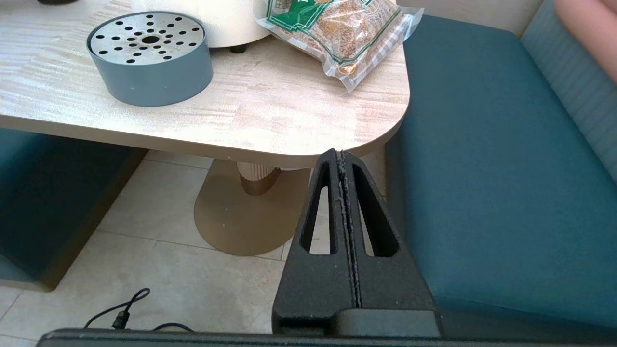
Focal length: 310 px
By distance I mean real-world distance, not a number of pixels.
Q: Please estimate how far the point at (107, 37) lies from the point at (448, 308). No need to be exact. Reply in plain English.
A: The direct distance between the point at (107, 37) and the point at (448, 308) works out to 0.65 meters.
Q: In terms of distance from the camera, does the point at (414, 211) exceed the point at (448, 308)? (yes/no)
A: Yes.
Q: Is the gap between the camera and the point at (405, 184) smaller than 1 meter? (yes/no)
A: Yes.
